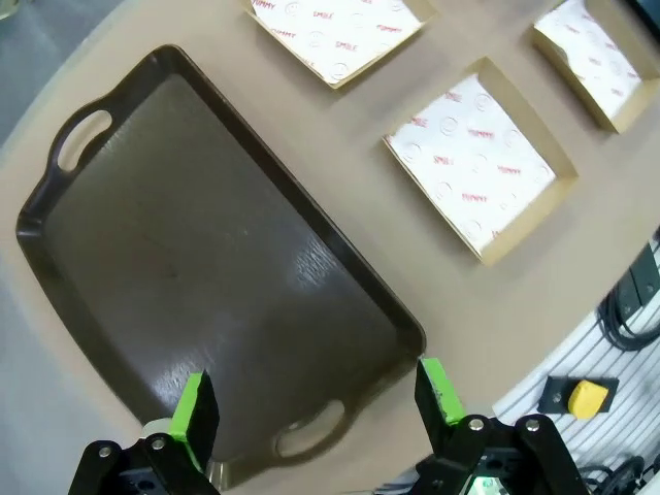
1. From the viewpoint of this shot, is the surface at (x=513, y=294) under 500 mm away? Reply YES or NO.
YES.
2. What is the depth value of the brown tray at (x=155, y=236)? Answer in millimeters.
340
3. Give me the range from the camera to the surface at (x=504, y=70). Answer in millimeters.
314
